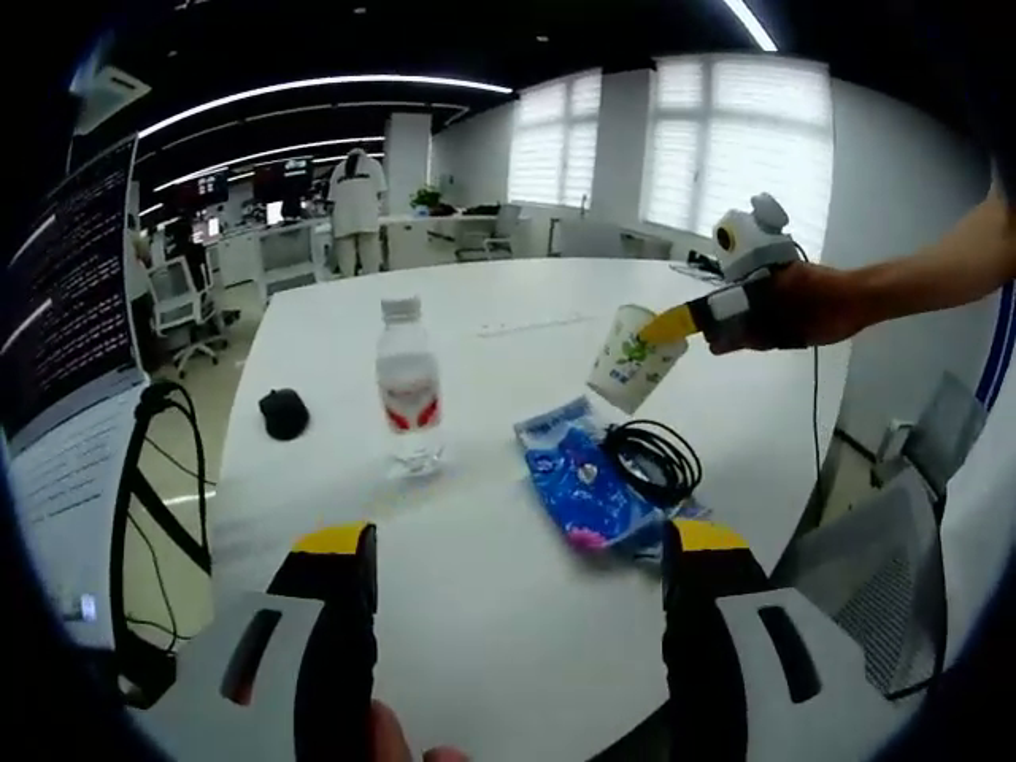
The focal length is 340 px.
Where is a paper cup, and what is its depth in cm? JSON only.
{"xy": [629, 369], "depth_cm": 27.7}
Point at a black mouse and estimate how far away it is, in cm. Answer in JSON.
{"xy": [283, 411], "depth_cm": 33.6}
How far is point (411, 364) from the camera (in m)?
0.263
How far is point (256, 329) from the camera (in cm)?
241.5
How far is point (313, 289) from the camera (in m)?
0.852
